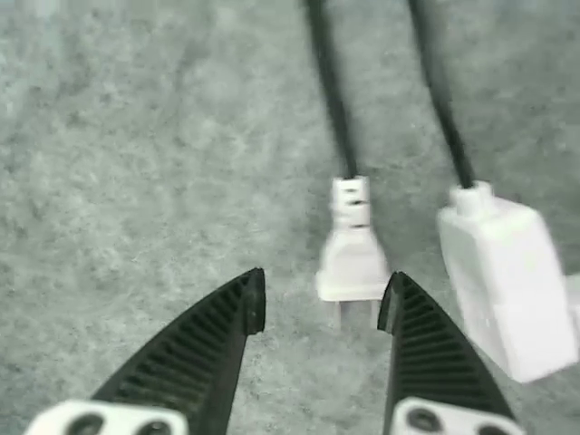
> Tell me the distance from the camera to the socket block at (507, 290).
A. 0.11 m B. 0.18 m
A
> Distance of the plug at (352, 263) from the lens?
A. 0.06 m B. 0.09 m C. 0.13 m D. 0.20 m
C
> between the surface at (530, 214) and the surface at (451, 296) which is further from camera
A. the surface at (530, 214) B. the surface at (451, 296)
B
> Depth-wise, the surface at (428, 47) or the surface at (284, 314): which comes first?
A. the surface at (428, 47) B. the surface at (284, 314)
A
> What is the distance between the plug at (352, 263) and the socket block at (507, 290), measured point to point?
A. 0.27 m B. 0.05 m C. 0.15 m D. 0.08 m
B
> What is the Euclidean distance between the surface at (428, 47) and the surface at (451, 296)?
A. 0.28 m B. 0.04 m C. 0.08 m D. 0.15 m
C
